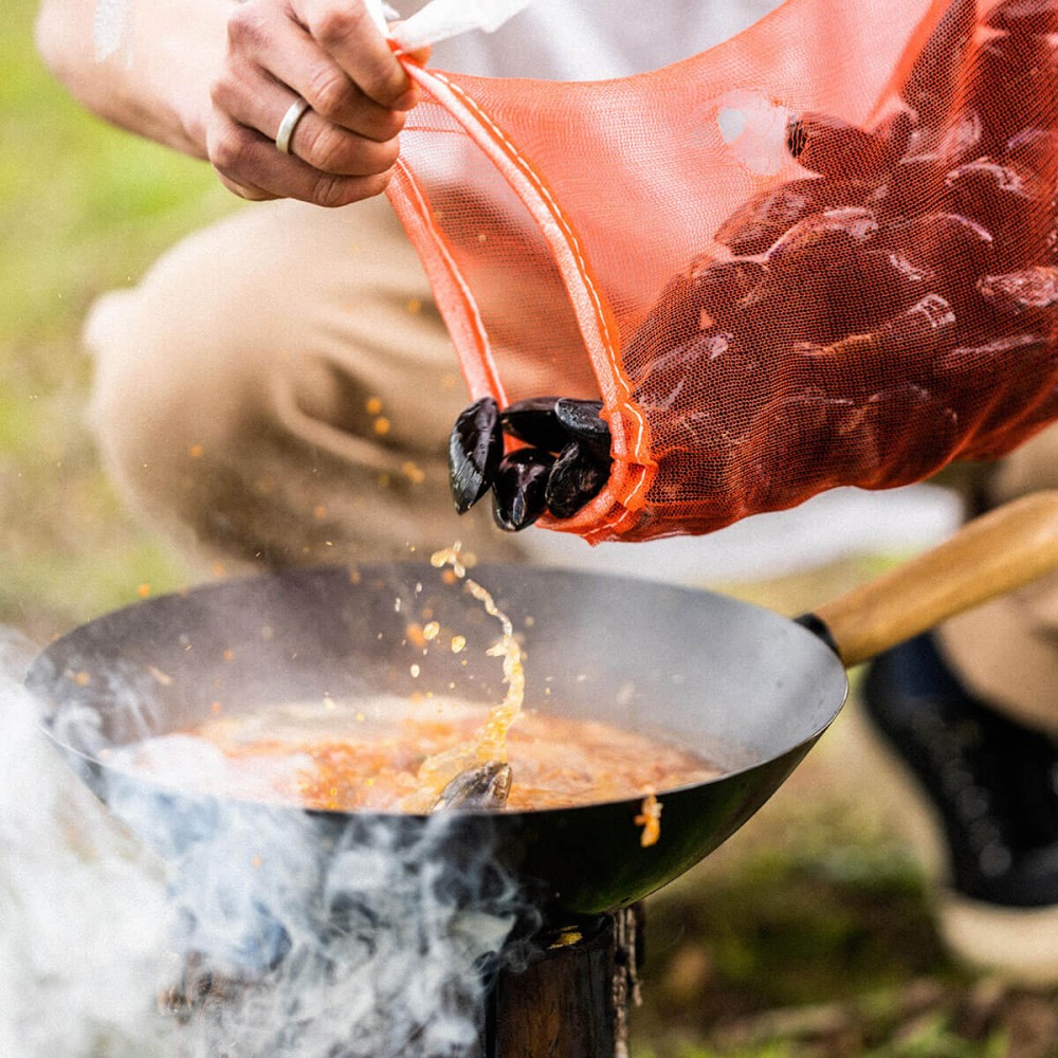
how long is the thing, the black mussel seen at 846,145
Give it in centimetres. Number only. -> 5.4
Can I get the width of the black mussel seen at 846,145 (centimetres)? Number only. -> 2.6
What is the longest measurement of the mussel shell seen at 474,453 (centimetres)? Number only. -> 5.3
